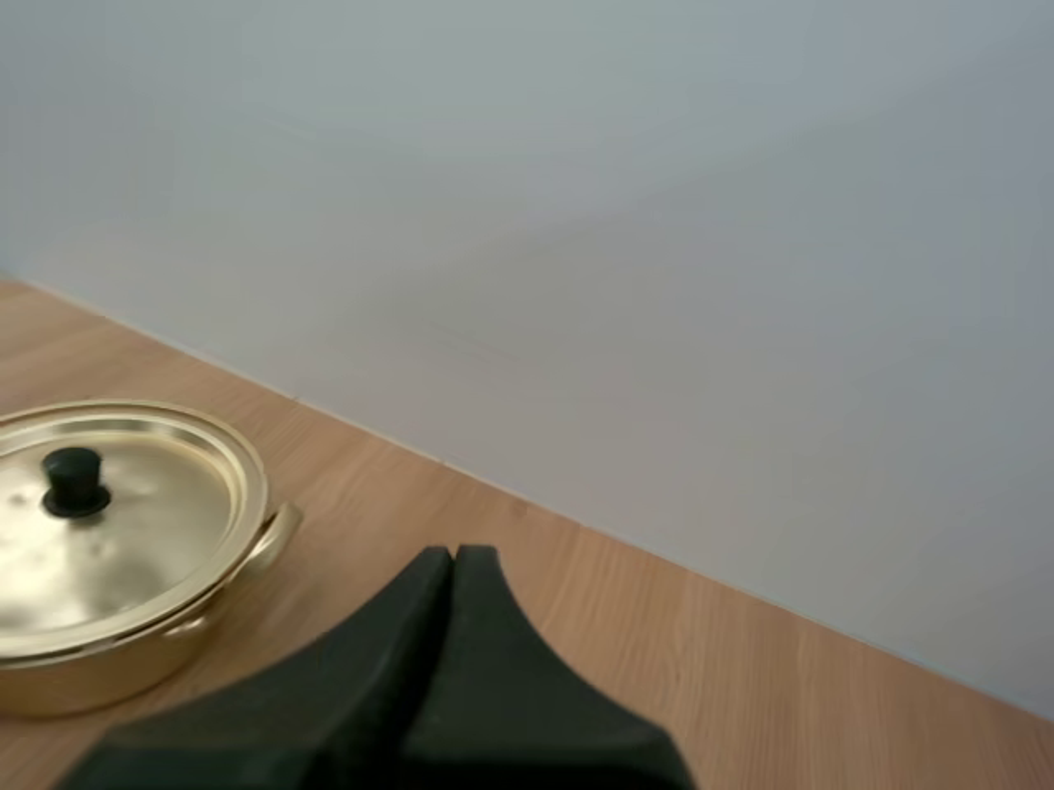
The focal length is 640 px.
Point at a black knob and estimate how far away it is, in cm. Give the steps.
Pixel: (74, 481)
Opposite edges: (76, 448), (76, 519)
Size in pixels = 519 - 448 = 71 px
Actual size ≈ 3.3 cm
Distance = focal length * actual size / size in pixels = 640 * 3.3 / 71 = 29.7 cm
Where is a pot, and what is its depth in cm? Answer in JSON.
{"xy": [99, 667], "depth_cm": 26.6}
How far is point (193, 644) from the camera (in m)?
0.307
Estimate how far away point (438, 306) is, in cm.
44.0
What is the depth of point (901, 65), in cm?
29.2
